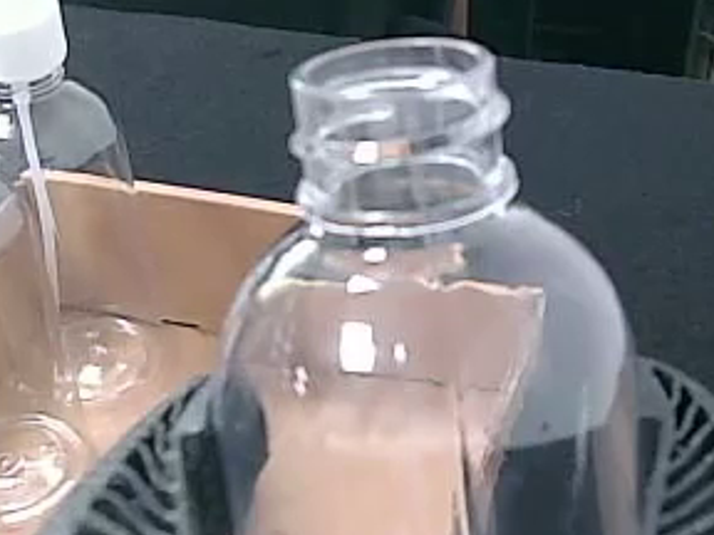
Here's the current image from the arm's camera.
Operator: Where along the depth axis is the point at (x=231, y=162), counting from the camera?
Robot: 0.437 meters
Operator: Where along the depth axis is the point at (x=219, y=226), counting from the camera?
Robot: 0.332 meters
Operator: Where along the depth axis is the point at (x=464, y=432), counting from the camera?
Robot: 0.110 meters
